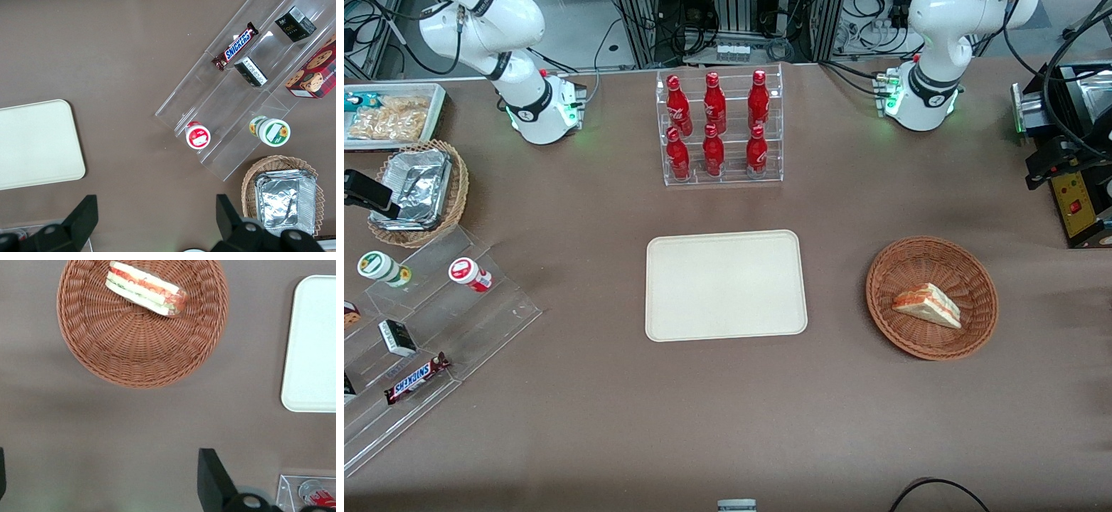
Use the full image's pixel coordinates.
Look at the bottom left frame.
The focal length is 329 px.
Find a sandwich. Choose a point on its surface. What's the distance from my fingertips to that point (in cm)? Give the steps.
Where the fingertips would meet: pixel (104, 453), depth ≈ 16.3 cm
Sandwich: pixel (142, 289), depth ≈ 51.4 cm
Forward = object depth − fingertip depth = 51.4 − 16.3 = 35.1 cm
Right of the fingertips ≈ 3.4 cm
Down from the fingertips ≈ -14.5 cm
Straight-line distance = √(forward² + right² + down²) = √(35.1² + 3.4² + (-14.5)²) = 38.1 cm
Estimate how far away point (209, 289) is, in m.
0.574
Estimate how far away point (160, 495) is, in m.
0.704
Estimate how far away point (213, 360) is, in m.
0.636
